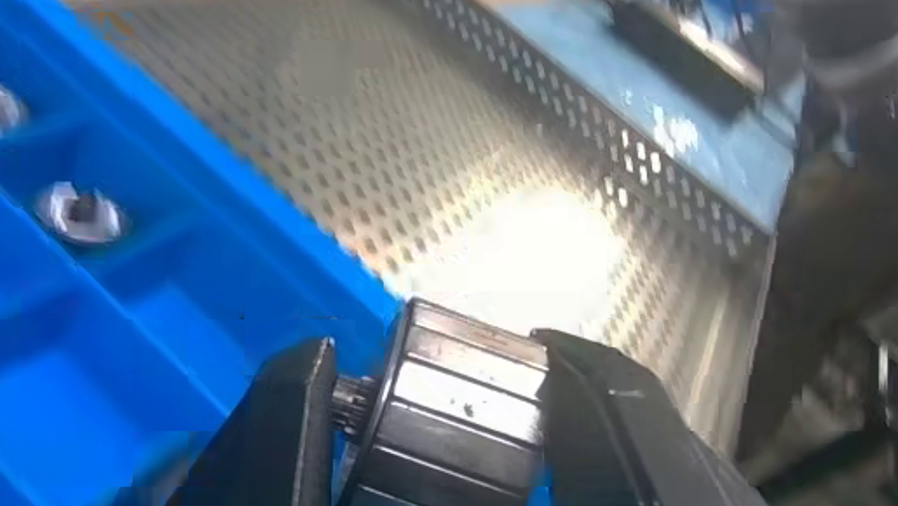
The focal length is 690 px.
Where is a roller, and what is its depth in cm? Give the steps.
Position in the image: (447, 435)
Opposite edges: (335, 401), (538, 474)
Span in the image = √((538 − 335)² + (474 − 401)²) = 216 px
Real span ≈ 2.8 cm
Depth = focal length × real span ÷ span in the image = 690 × 2.8 ÷ 216 = 8.9 cm
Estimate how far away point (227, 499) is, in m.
0.07
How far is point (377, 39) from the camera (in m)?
0.52
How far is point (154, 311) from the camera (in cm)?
22.4
